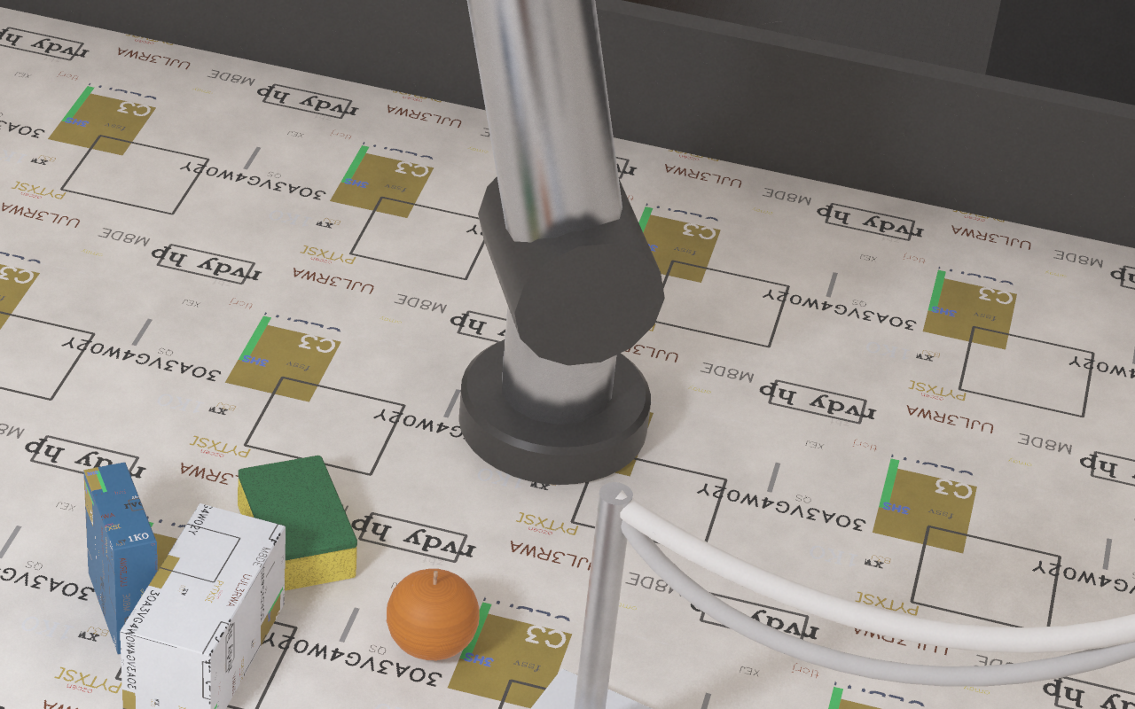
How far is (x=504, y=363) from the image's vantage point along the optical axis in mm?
1845

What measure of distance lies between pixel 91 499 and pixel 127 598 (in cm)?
6.8

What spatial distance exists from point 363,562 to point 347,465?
9.7 centimetres

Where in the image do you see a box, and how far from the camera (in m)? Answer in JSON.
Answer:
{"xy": [117, 544], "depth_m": 1.633}

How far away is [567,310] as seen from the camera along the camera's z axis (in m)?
1.756

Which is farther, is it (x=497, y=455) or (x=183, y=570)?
(x=497, y=455)

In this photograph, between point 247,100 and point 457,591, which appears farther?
point 247,100

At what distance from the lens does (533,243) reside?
1.746 m

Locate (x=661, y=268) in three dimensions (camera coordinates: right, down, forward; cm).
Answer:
(7.3, -6.7, 205.1)

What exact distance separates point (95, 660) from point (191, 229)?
1.513ft

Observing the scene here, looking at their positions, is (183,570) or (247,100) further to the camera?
(247,100)

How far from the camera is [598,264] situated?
1.738 m

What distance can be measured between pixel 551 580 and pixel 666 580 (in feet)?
0.857

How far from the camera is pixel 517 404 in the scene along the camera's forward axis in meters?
1.847

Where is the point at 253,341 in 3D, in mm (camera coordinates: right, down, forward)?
(-230, -9, 1941)

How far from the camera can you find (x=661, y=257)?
206.1cm

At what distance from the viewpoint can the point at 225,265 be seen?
200.9 cm

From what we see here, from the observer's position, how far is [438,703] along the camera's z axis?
167.7 centimetres
